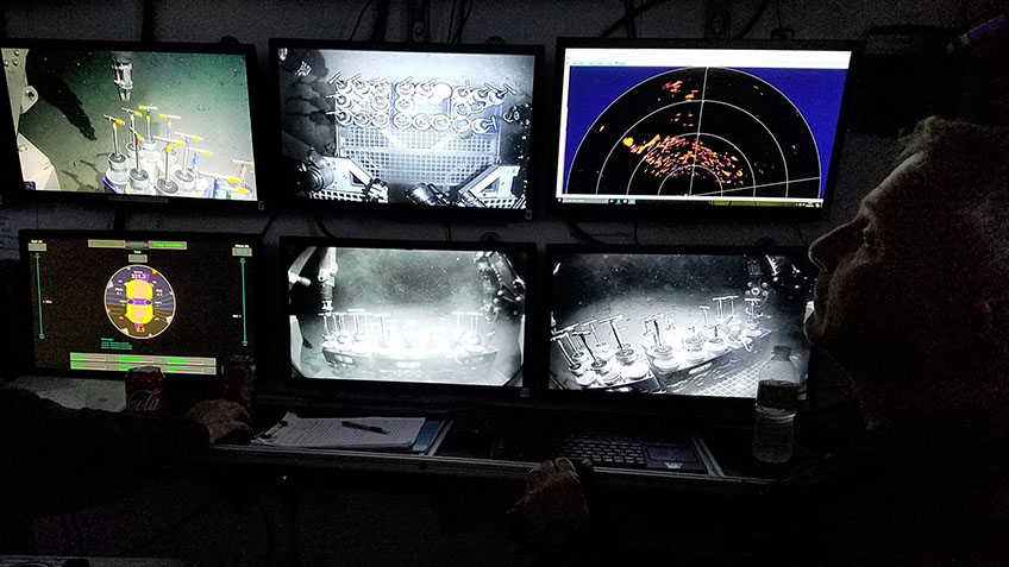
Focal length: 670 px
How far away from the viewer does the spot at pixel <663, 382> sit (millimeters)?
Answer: 1269
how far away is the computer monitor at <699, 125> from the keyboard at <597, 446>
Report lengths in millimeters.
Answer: 599
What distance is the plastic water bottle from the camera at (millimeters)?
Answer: 1189
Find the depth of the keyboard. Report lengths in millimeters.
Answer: 1137
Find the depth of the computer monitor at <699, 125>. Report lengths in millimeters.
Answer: 1217
